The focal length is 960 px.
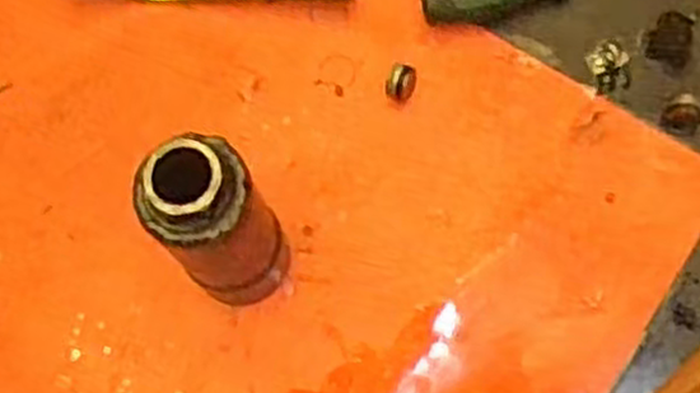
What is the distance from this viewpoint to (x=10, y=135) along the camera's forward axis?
0.575 m

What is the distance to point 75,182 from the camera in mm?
561

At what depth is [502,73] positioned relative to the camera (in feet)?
1.858

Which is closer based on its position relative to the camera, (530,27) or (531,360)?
(531,360)

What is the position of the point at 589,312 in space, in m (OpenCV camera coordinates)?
(0.131, 0.063, 0.524)

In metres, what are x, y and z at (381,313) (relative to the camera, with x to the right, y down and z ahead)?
(0.017, 0.063, 0.526)

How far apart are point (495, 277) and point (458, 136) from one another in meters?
0.086

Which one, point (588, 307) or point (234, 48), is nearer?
point (588, 307)

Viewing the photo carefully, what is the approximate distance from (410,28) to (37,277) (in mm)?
263

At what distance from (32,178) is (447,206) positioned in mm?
242

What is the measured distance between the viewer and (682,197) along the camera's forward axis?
1.751 feet

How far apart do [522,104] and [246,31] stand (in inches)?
6.87

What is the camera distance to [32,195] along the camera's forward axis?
561 millimetres

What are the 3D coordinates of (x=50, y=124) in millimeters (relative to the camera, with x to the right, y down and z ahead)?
(-179, -44, 576)

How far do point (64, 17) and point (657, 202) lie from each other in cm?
37.6

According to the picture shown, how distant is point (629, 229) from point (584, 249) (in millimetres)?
28

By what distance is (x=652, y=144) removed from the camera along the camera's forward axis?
0.544 metres

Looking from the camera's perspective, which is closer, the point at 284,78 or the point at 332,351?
the point at 332,351

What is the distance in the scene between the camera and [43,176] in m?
0.563

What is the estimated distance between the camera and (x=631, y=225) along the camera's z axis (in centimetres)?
53.2

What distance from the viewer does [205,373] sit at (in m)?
0.525
